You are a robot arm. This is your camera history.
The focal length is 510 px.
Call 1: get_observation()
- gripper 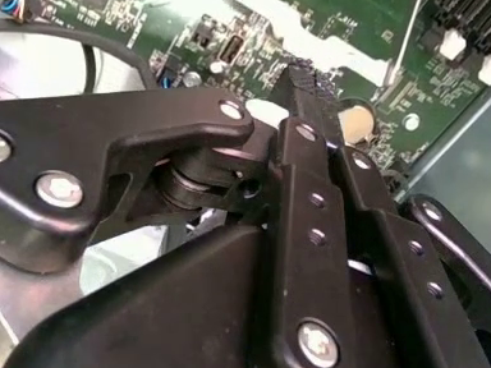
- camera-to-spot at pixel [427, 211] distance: 12 centimetres
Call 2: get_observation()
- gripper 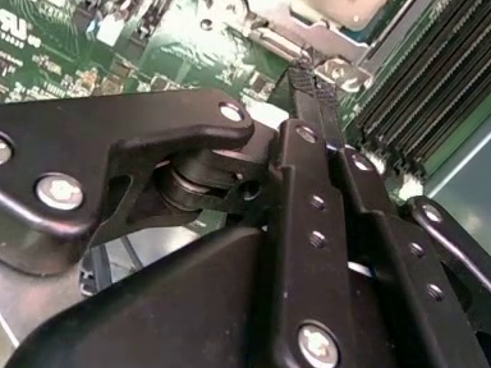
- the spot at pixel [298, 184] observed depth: 10 centimetres
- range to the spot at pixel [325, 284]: 8 centimetres
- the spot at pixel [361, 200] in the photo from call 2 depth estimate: 11 centimetres
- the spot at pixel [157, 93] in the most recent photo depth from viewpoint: 11 centimetres
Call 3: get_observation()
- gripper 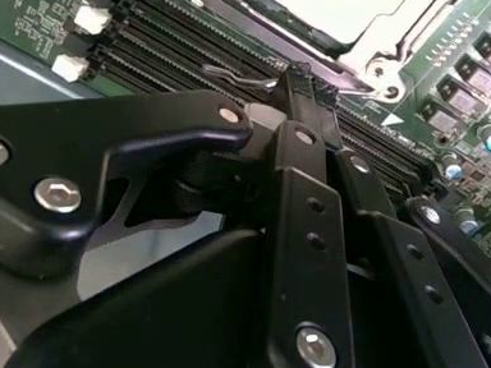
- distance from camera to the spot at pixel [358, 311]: 8 centimetres
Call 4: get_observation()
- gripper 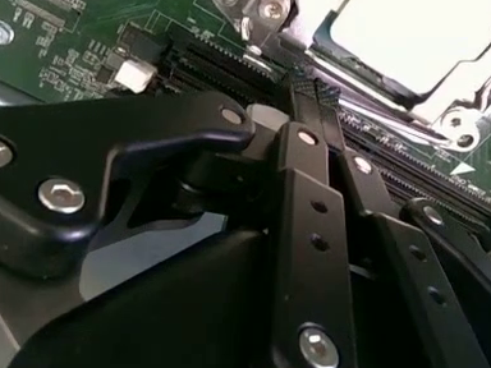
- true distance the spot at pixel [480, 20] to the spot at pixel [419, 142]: 5 centimetres
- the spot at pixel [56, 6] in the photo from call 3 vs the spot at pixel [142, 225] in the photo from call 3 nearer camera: the spot at pixel [142, 225] in the photo from call 3
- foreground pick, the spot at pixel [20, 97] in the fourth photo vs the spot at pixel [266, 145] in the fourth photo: the spot at pixel [266, 145] in the fourth photo
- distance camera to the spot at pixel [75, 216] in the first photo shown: 7 centimetres
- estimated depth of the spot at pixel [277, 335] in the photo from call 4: 6 centimetres
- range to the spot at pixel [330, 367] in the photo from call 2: 6 centimetres
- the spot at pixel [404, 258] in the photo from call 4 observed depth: 9 centimetres
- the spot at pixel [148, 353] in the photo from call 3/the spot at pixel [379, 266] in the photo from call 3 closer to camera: the spot at pixel [148, 353] in the photo from call 3
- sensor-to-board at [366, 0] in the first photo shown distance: 20 centimetres
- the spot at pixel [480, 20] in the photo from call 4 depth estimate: 14 centimetres
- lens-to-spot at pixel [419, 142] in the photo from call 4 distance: 17 centimetres
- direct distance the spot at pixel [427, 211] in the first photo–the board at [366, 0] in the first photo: 11 centimetres
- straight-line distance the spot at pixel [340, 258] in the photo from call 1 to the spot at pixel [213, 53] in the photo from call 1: 15 centimetres
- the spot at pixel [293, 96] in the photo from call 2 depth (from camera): 15 centimetres
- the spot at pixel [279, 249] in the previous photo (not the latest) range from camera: 8 centimetres
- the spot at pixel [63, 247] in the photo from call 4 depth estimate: 7 centimetres
